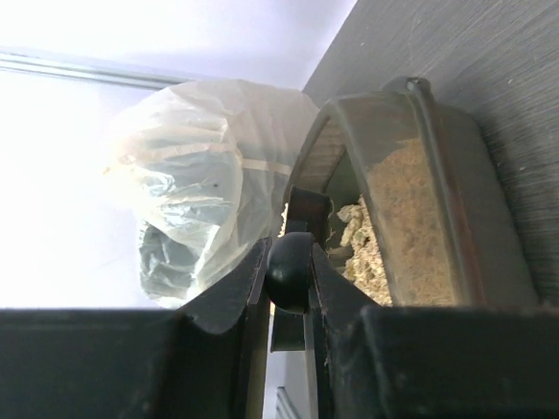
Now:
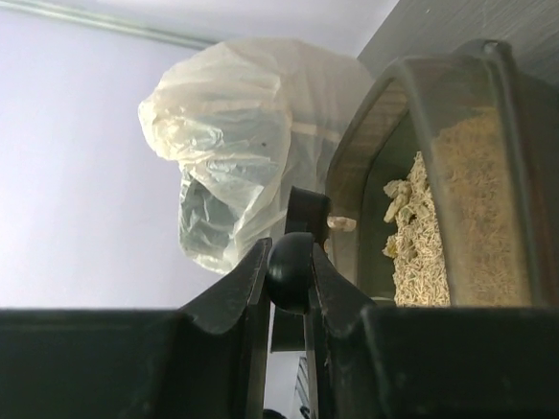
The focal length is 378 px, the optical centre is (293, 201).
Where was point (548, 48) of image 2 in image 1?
[464, 79]
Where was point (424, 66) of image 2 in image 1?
[354, 105]
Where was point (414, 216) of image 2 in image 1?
[368, 238]
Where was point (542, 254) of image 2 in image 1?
[471, 269]
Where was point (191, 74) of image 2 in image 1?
[139, 121]
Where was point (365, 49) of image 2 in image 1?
[311, 80]
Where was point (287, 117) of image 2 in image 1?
[236, 156]
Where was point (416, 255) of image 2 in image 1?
[373, 276]
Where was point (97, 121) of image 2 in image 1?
[47, 168]
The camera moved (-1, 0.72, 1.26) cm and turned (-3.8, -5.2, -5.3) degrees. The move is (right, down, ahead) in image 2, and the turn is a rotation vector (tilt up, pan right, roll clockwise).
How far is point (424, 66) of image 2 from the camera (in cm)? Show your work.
Match in image 1: (354, 105)
Lens distortion: small
With the camera's turn undone = (354, 105) rotated by (3.8, 5.2, 5.3) degrees = (402, 84)
Disparity in x = 402 − 424 = -22 px
Pixels from centre = 402 − 293 = 109 px
Depth = (focal length × move right − pixels from centre × move ahead) / disparity = (378 × (-1) − 109 × 1.26) / (-22) = (-378 − 137.34) / (-22) = -515.34 / (-22) = 23.4 cm
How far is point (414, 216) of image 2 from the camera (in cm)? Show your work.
Match in image 1: (368, 238)
Lens distortion: small
With the camera's turn undone = (368, 238) rotated by (3.8, 5.2, 5.3) degrees = (401, 222)
Disparity in x = 401 − 414 = -13 px
Pixels from centre = 401 − 293 = 108 px
Depth = (focal length × move right − pixels from centre × move ahead) / disparity = (378 × (-1) − 108 × 1.26) / (-13) = (-378 − 136.08) / (-13) = -514.08 / (-13) = 39.5 cm
